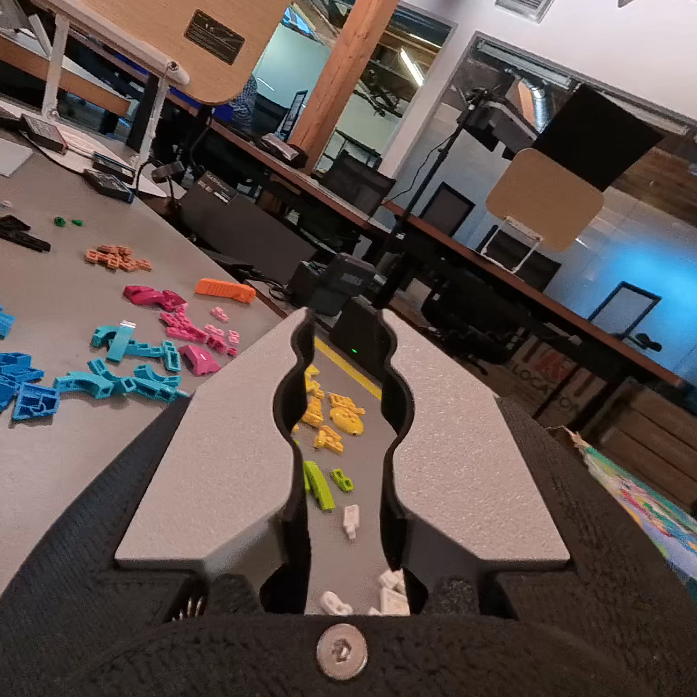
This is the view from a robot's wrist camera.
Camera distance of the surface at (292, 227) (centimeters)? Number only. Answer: 259.7
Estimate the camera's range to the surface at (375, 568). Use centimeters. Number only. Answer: 23.2
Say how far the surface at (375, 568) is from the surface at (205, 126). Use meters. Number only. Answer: 2.277
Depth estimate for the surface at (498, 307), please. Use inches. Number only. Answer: 65.3
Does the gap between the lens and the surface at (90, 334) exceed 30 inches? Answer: no
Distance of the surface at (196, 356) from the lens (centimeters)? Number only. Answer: 30.0
